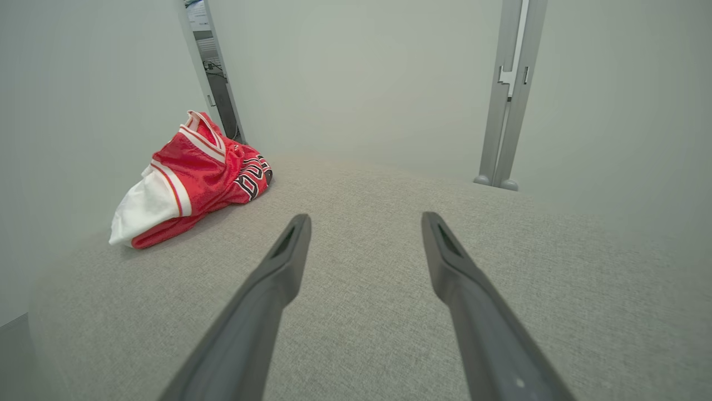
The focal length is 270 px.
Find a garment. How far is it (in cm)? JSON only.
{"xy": [206, 173], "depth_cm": 36.4}
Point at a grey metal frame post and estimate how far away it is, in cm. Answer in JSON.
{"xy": [518, 99], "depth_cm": 60.5}
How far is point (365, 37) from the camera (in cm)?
72.8
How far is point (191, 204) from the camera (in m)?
0.35
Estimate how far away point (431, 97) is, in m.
0.70
